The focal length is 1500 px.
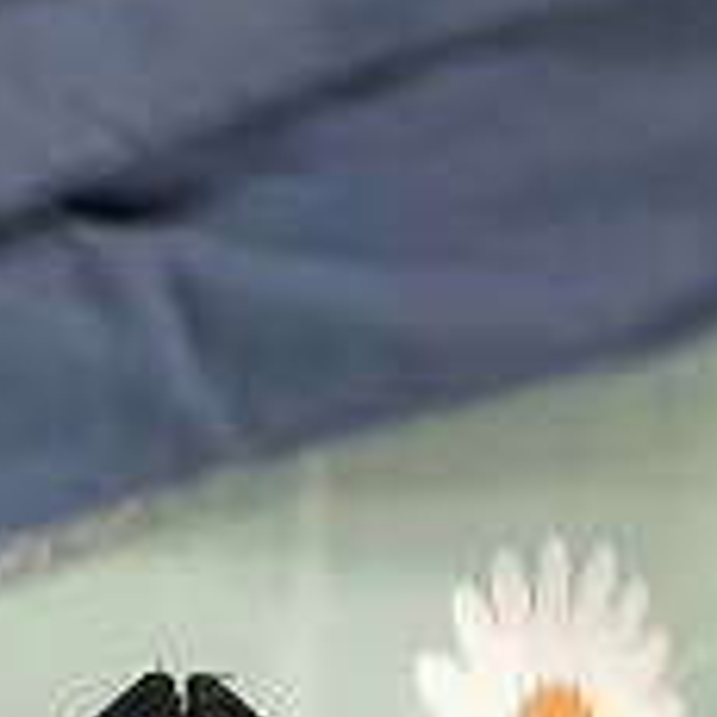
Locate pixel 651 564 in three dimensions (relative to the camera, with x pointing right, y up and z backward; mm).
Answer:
(88, -62, -460)

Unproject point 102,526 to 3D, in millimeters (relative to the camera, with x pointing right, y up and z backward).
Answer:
(-57, -37, -329)

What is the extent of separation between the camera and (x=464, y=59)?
0.41m

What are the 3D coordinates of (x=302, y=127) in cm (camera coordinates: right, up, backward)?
(-1.4, 5.6, -37.5)

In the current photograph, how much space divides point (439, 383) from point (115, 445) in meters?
0.10

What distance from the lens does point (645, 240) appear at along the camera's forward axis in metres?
0.46

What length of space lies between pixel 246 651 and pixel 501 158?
0.504 ft

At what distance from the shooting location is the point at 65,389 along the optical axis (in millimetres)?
325

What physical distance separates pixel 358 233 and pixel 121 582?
0.364 ft

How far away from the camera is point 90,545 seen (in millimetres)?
327

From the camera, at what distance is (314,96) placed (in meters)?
0.38

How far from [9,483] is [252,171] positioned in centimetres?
9.9

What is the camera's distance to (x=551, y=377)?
43.2 cm

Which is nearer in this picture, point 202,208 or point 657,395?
point 202,208

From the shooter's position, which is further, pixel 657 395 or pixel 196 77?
pixel 657 395

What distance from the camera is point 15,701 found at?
31.1cm

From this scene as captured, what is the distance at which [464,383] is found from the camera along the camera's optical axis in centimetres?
40.7

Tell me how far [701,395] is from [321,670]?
0.563ft

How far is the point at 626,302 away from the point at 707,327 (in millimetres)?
44

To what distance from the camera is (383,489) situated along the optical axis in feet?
1.27
